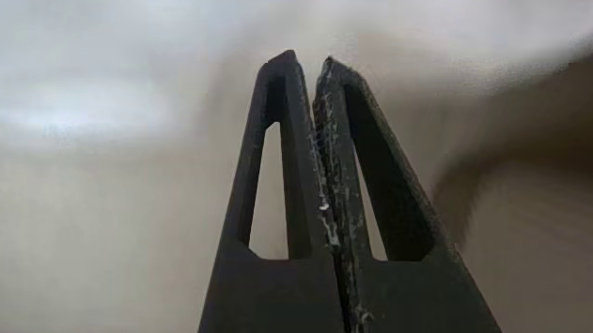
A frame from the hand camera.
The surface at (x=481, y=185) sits 0.627 metres from the camera.
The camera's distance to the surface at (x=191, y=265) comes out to 0.634 metres.
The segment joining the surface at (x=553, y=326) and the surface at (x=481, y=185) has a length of 0.184 metres.
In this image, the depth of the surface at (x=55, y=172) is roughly 0.581 metres.
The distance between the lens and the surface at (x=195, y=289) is 0.642 metres.
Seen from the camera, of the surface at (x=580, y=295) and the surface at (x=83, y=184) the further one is the surface at (x=83, y=184).
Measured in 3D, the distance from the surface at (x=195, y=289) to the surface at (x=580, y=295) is 0.361 metres.
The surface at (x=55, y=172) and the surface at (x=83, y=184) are 0.028 metres apart.
